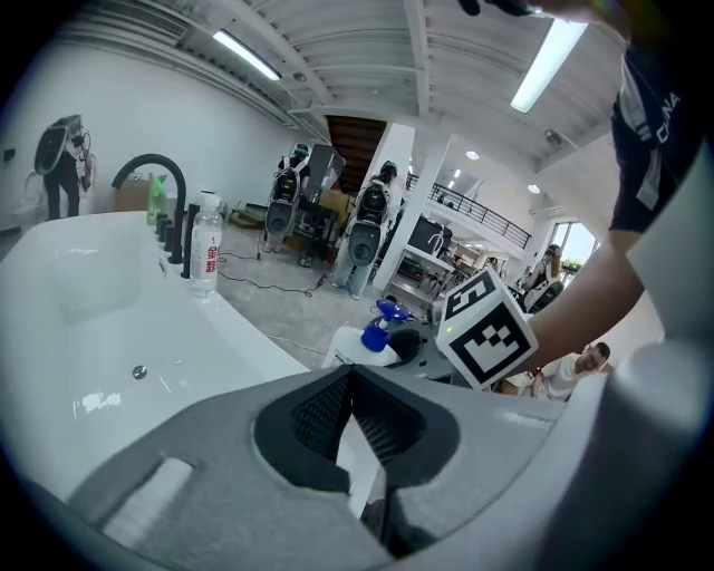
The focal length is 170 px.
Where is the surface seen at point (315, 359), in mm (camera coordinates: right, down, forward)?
(-244, 486, 985)

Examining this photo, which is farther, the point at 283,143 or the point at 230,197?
the point at 283,143

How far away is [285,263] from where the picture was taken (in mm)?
2098

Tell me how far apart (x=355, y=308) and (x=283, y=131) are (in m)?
4.556

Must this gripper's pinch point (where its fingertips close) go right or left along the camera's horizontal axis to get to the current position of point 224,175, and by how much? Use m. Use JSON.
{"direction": "left", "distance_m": 2.584}

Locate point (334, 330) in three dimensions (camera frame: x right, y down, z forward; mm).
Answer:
(-160, 389, 1312)

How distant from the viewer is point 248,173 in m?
2.968

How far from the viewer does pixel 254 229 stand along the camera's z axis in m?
2.987

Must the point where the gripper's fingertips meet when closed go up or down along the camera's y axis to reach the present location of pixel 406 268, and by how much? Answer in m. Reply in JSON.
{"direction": "up", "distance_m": 0.291}

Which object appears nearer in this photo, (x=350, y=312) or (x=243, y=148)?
(x=350, y=312)

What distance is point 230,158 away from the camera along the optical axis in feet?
8.014

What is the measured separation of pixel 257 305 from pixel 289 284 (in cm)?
49.2

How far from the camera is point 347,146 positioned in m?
3.096

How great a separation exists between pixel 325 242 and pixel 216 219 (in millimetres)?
2507

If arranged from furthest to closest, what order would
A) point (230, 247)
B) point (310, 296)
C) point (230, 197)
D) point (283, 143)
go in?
point (283, 143)
point (230, 197)
point (230, 247)
point (310, 296)

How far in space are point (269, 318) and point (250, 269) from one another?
78.7cm

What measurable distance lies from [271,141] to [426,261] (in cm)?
428.5

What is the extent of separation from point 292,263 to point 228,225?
1.720 m

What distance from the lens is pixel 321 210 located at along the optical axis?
2.237m

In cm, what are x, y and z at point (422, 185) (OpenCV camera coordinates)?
(95.8, -136.0, 208.5)

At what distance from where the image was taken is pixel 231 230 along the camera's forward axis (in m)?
2.428

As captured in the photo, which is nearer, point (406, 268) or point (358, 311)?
point (358, 311)

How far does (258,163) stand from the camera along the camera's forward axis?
305.1cm

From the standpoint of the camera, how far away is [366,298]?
2.102 meters

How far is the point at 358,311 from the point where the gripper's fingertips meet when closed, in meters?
1.640

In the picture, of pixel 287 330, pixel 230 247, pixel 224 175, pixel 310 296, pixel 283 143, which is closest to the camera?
pixel 287 330

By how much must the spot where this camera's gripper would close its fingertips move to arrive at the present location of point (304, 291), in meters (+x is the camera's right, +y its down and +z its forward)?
(-0.516, 0.043, 1.556)
